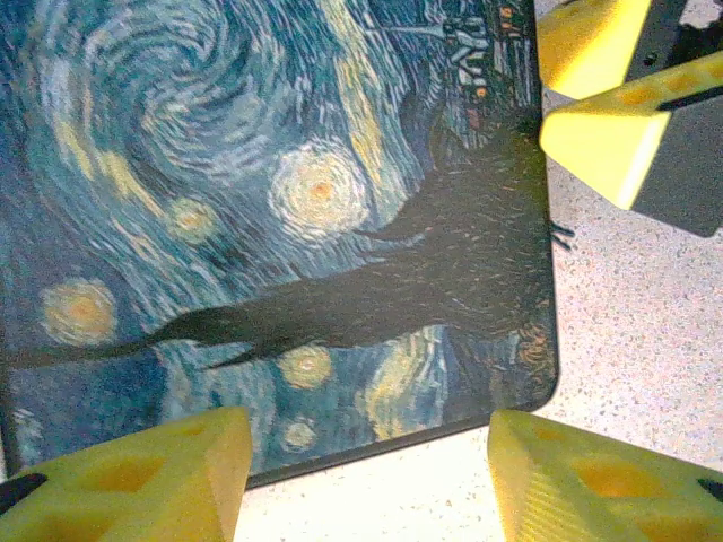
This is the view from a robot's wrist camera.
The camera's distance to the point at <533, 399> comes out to 0.164 m.
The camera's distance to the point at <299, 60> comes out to 0.132 m.
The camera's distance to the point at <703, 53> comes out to 0.190 m.
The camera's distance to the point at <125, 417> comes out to 0.122 m.
